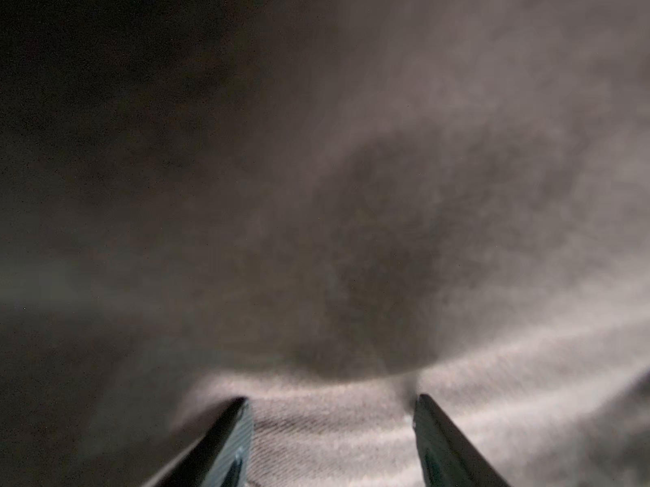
the depth at pixel (332,467), in m? Format: JSON

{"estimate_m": 0.101}

If I'm looking through this camera, how far away is pixel (152,431), in m? Format: JSON

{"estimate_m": 0.091}

What's the z-distance of pixel (126,24) from the camera, in m? Format: JSON

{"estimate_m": 0.048}

